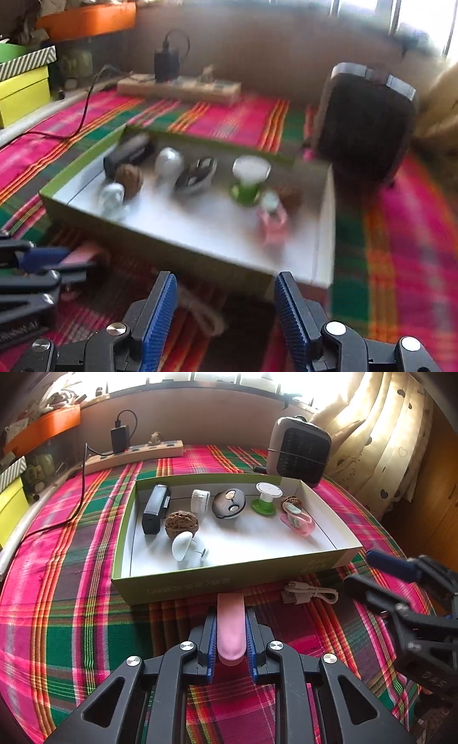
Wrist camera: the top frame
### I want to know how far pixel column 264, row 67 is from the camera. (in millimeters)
Approximately 573 mm.

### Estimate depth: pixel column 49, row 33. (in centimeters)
It's 48.3 cm away.

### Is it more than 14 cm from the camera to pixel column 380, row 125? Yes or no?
yes

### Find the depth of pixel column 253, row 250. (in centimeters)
Its depth is about 20.6 cm.

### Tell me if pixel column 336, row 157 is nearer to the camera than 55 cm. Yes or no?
yes

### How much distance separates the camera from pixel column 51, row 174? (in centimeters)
The camera is 26.8 cm from pixel column 51, row 174.

